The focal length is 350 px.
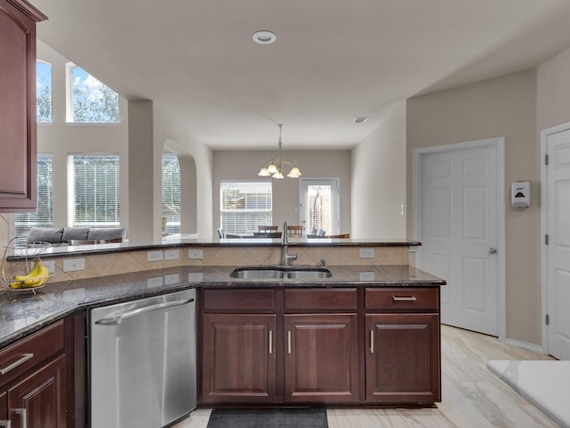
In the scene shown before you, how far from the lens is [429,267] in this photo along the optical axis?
3997 millimetres

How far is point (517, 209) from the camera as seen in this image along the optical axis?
131 inches

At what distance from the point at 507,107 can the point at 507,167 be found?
0.58 meters

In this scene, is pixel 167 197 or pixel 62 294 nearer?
pixel 62 294

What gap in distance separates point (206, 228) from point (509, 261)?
5.28 metres

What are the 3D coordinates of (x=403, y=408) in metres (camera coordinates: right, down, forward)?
(0.75, 1.24, 2.24)

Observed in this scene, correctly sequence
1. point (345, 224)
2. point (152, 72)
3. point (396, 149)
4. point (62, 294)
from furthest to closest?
1. point (345, 224)
2. point (396, 149)
3. point (152, 72)
4. point (62, 294)

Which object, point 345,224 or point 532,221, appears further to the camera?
point 345,224

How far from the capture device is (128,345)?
1.81 m

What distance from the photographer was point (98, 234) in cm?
562

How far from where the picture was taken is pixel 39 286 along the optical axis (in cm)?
182

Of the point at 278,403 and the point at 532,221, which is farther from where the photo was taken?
the point at 532,221

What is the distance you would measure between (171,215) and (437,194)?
4983 mm

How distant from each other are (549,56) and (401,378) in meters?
2.97

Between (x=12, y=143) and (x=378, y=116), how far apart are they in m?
4.27

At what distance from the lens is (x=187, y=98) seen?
409 cm

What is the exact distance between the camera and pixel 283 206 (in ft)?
25.6

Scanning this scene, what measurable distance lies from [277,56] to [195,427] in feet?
9.16

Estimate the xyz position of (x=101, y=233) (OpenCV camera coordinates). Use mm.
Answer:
(-2949, 317, 5608)

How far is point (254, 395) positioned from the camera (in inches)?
84.2

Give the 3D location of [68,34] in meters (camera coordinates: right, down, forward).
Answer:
(-1.60, -1.33, 2.59)

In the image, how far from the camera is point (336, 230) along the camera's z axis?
793 cm

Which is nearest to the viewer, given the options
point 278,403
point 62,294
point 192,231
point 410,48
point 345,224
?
point 62,294
